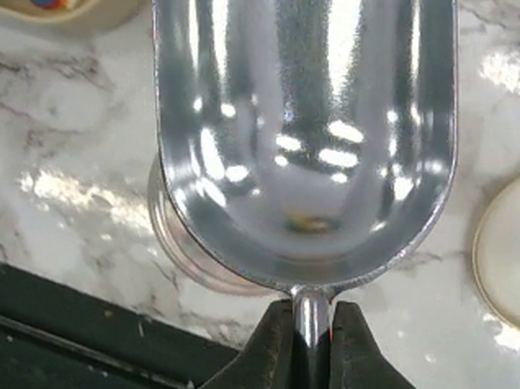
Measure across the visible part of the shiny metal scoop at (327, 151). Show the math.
Real size ≈ 5.8 cm
Edges: (161, 151), (455, 151)
Size in the image = 455 - 161 = 294 px
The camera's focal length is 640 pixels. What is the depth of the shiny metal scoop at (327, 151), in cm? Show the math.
Depth = focal length * real size / size in the image = 640 * 5.8 / 294 = 12.6 cm
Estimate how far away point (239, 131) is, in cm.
13.4
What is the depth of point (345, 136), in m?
0.13
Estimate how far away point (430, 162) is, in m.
0.13
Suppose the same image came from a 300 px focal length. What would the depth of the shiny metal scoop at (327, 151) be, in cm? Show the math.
Depth = focal length * real size / size in the image = 300 * 5.8 / 294 = 5.9 cm
